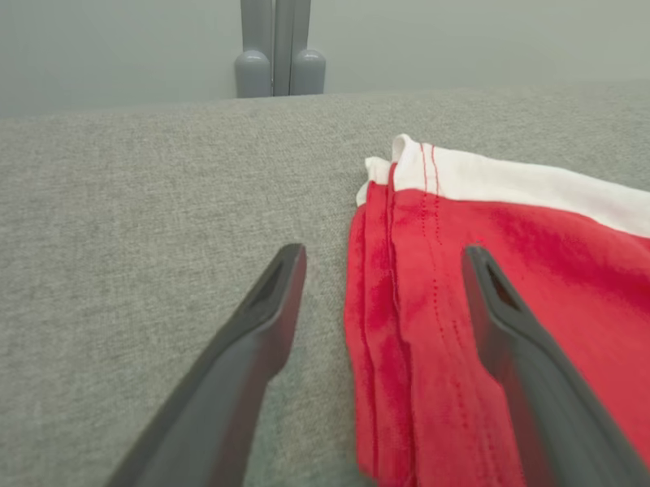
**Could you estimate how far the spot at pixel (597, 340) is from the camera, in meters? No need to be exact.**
Roughly 0.11 meters.

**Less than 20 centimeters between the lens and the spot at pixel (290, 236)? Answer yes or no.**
Yes.

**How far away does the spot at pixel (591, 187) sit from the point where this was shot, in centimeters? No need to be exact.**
Roughly 14 centimeters.

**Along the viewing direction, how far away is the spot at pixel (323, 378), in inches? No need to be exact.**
Roughly 4 inches.

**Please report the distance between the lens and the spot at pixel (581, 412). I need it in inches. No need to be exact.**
Roughly 2 inches.

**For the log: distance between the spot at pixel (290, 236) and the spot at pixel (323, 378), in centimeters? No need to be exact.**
Roughly 5 centimeters.

